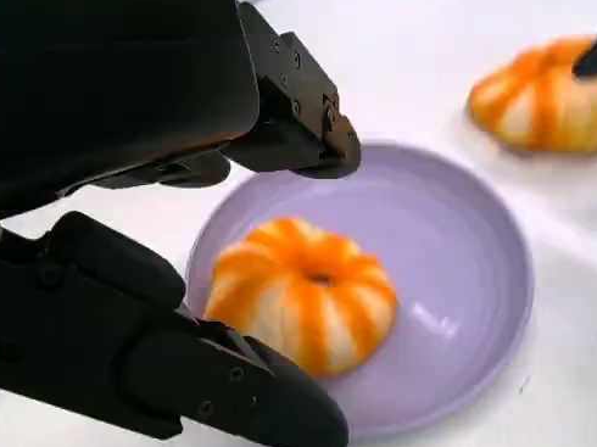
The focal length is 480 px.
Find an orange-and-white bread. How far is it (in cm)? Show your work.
Position in the image: (299, 288)
Edges: (225, 250), (383, 336)
Span in pixels = √((383 − 225)² + (336 − 250)²) = 180 px
Actual span ≈ 10.2 cm
Distance from the camera = focal length × actual span ÷ span in pixels = 480 × 10.2 ÷ 180 = 27.2 cm
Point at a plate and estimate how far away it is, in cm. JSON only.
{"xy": [445, 236], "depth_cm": 30.1}
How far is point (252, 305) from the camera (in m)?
0.254
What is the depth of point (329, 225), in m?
0.329
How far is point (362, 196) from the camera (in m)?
0.336
